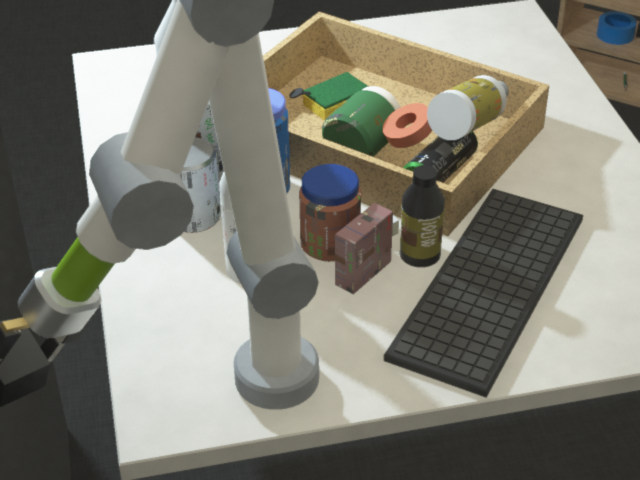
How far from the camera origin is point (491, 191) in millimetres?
1626

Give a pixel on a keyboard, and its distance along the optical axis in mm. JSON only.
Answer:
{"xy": [485, 292], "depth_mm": 1466}

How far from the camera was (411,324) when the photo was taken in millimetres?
1424

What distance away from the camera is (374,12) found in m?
3.850

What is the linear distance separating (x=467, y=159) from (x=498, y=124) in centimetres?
13.0

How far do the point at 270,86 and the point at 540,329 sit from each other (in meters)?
0.616

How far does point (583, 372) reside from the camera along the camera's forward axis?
54.51 inches

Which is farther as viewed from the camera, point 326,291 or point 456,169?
point 456,169

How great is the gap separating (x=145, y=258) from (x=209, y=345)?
18.6 centimetres

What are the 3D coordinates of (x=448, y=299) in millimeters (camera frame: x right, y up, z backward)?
(158, -73, -1457)

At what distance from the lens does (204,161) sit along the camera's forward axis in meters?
1.523

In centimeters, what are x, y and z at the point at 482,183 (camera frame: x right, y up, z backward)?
(22.2, 7.7, -161.8)

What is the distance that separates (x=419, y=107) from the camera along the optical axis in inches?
64.95

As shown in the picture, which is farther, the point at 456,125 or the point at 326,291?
the point at 456,125

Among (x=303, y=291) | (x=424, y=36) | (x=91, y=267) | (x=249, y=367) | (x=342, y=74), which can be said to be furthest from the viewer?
(x=424, y=36)

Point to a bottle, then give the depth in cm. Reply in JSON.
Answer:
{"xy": [422, 219], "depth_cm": 147.7}

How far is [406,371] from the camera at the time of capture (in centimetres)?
138.8

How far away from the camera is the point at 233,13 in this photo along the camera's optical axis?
1.010 m

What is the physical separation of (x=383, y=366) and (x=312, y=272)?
0.698ft
